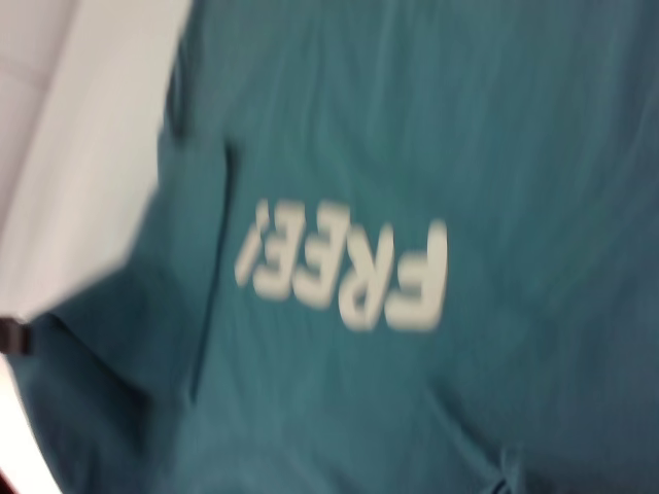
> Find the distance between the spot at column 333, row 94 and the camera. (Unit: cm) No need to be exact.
42 centimeters
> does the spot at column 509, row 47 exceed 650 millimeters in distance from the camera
no
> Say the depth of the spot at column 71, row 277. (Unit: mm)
651 millimeters
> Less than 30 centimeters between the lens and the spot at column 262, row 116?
no
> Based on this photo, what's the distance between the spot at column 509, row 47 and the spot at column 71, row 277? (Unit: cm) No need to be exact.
51 centimeters
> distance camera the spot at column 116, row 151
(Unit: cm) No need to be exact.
66 centimeters
